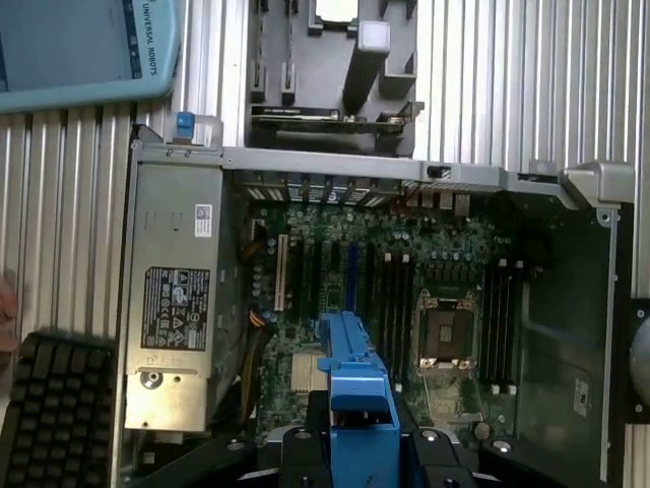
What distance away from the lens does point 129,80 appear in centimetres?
44.3

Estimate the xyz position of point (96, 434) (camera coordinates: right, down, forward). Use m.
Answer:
(-0.252, 0.206, 0.439)

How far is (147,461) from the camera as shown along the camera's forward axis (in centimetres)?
33.9

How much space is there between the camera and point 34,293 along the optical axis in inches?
18.60

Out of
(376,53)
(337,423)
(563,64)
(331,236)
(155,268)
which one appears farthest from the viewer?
(563,64)

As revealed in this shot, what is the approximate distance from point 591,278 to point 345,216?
0.252 m

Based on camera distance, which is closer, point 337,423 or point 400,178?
point 337,423

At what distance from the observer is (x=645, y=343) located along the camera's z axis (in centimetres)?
48.7

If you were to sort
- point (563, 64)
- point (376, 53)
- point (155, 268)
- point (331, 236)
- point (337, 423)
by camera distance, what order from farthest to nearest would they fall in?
point (563, 64)
point (331, 236)
point (376, 53)
point (155, 268)
point (337, 423)

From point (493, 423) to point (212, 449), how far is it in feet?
1.556

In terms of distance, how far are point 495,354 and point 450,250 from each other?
134 mm

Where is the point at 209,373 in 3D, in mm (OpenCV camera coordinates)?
(-90, 98, 314)

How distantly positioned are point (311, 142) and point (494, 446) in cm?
42.6

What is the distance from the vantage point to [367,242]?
46.9 centimetres

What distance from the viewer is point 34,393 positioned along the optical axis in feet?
1.437

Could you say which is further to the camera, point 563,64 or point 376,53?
point 563,64

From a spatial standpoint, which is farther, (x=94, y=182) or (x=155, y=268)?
(x=94, y=182)

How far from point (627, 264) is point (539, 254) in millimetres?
111

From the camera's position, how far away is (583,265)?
373 mm

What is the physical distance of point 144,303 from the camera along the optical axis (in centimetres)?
31.1

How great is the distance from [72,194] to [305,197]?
0.285 meters

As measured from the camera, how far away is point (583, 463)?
0.361m

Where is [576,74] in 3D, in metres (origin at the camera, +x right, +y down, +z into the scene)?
(0.323, -0.223, 0.506)
